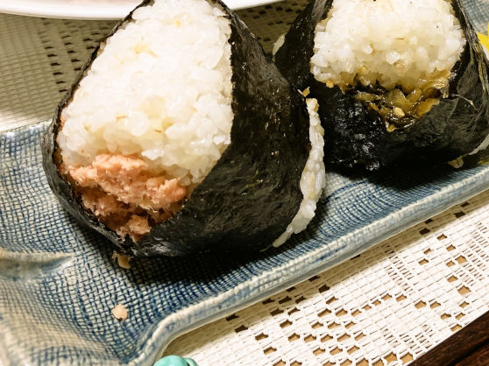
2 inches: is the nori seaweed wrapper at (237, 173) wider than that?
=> Yep
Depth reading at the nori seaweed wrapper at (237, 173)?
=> 8.9 inches or so.
